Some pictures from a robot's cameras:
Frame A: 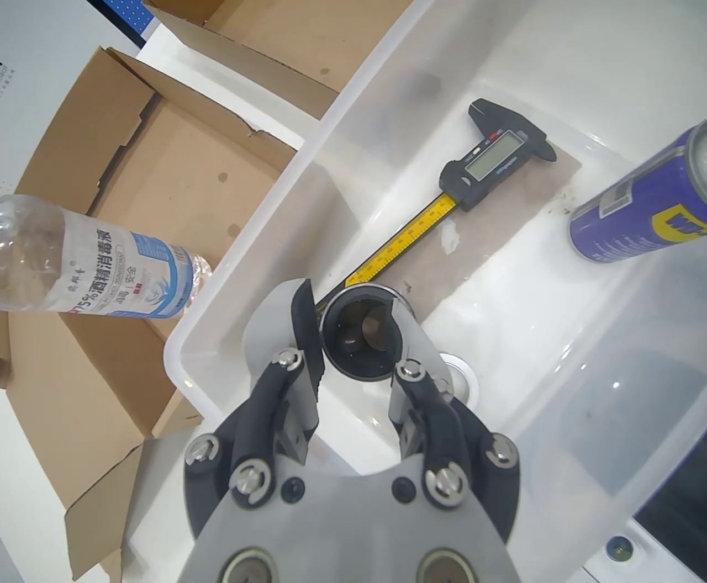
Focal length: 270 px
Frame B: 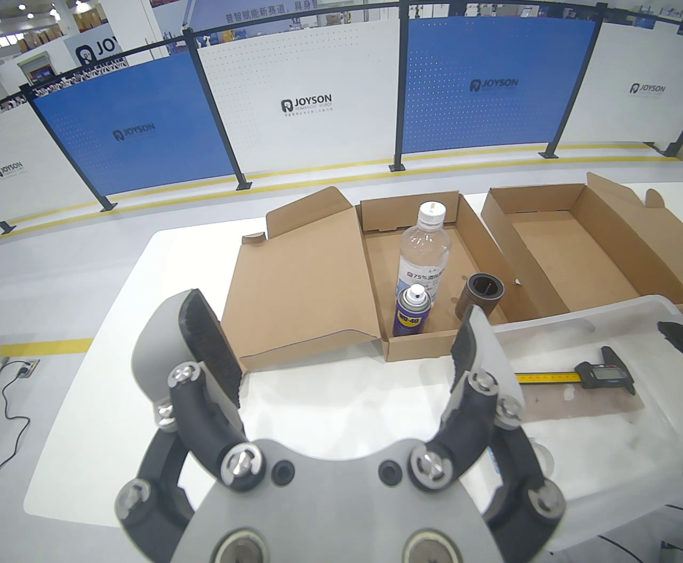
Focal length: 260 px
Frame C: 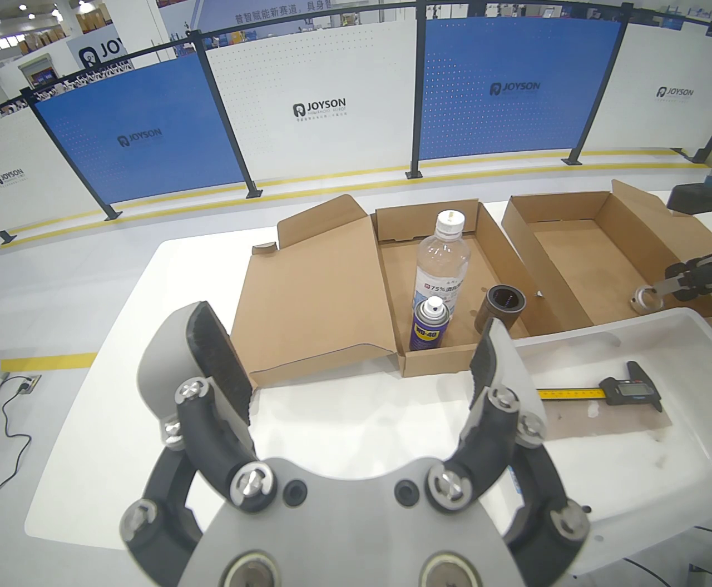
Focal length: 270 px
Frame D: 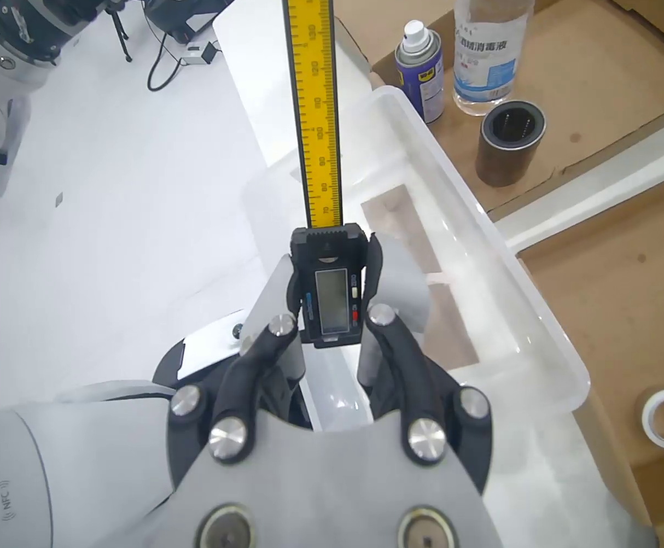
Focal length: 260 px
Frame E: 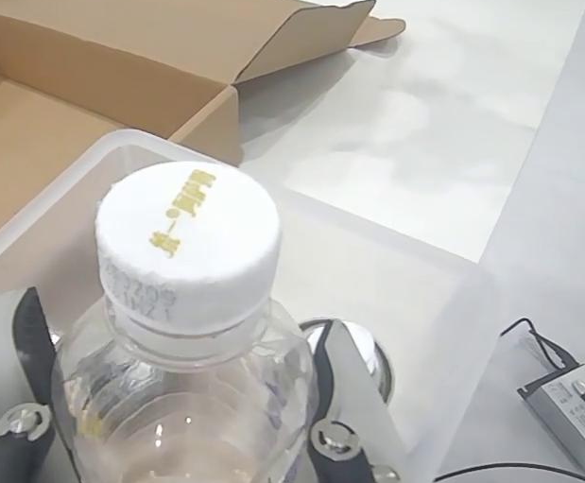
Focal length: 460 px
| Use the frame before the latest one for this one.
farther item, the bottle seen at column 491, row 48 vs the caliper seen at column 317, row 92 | The bottle |
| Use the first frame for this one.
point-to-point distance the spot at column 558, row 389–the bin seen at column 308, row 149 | 21.0 cm |
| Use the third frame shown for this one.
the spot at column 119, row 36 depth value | 165.9 cm |
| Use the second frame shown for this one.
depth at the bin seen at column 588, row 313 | 29.3 cm |
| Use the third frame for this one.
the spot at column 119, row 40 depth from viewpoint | 167.9 cm |
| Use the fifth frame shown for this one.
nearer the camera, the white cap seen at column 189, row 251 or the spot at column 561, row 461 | The white cap seen at column 189, row 251 |
